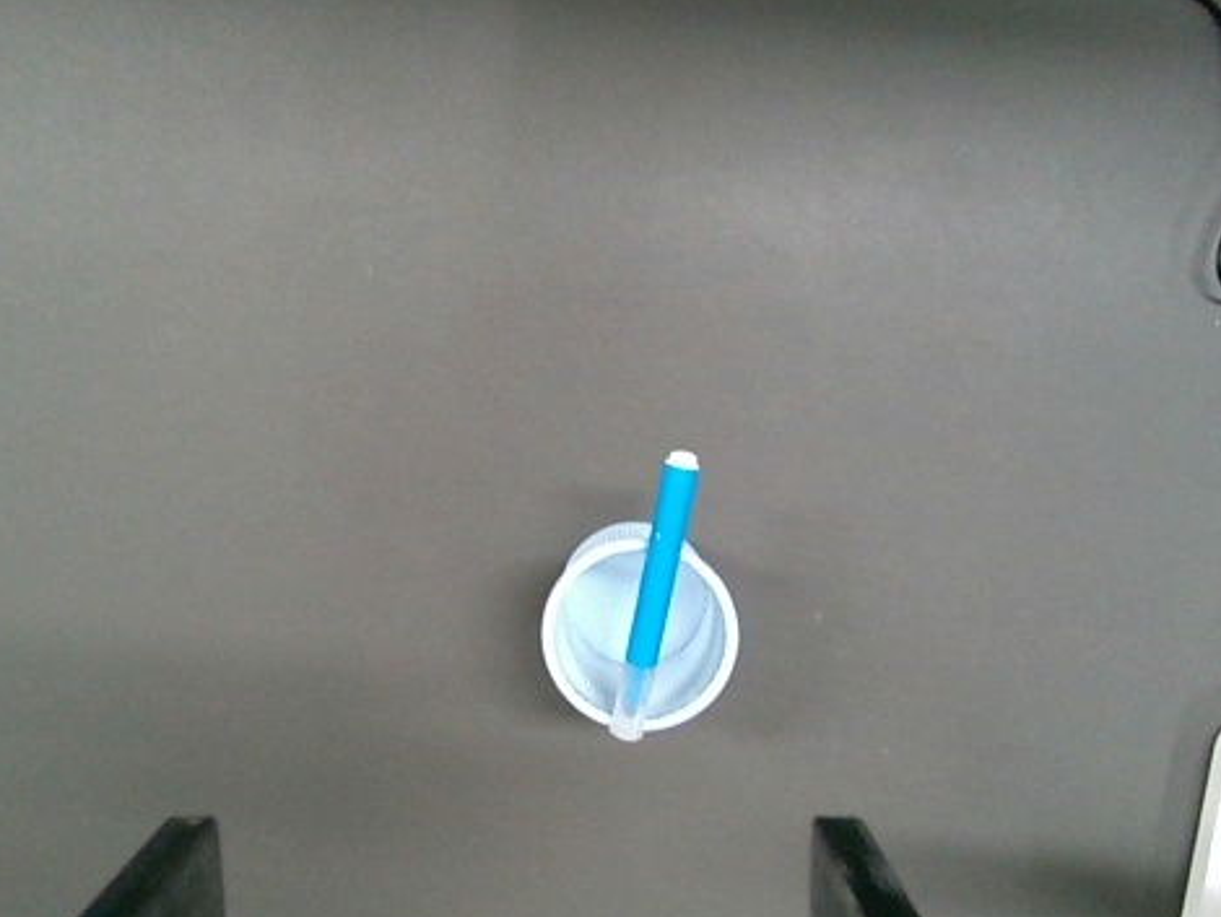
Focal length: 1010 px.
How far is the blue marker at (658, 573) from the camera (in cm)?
46.0
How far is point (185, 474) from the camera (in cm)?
56.8
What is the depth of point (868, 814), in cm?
56.9
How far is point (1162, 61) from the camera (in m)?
0.516
